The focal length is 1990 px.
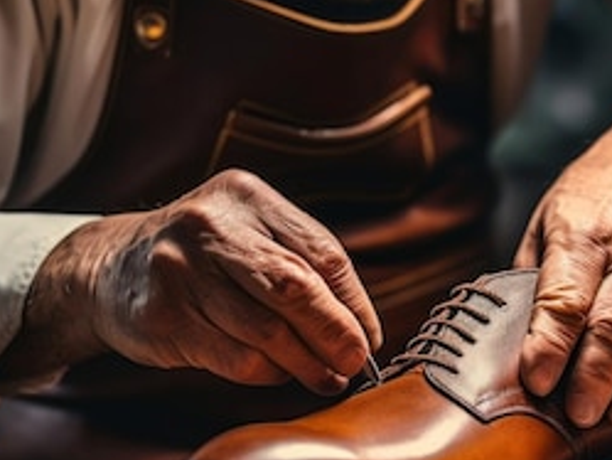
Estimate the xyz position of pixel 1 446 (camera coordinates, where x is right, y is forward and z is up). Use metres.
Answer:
(-0.24, 1.60, -0.17)

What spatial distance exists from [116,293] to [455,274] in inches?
18.6

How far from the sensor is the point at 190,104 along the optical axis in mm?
1557

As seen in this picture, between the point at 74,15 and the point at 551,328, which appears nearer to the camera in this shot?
the point at 551,328

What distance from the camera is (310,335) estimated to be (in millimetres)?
1178

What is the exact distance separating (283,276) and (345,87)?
0.46m

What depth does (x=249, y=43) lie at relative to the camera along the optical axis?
61.4 inches

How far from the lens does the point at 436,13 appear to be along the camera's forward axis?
1649 mm

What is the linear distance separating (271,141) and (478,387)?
1.46 ft

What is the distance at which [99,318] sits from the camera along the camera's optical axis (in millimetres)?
1289

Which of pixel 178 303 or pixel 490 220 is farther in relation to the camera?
pixel 490 220

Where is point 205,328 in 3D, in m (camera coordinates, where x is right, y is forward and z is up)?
(-0.06, 1.21, -0.06)

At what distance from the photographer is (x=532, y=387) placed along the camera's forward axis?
1180 mm

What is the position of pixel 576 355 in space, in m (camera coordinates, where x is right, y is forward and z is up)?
(0.16, 1.21, -0.08)

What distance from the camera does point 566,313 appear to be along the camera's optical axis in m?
1.21

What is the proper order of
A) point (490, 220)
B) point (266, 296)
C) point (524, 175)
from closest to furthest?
1. point (266, 296)
2. point (490, 220)
3. point (524, 175)

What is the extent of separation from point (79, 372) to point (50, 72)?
24cm

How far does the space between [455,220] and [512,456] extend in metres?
0.56

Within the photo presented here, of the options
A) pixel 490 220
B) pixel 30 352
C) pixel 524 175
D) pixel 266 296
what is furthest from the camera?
pixel 524 175

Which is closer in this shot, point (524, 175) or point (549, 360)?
point (549, 360)

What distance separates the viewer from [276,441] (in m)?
1.10

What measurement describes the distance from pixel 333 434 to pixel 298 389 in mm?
397

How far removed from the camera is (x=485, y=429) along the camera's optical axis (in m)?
1.15
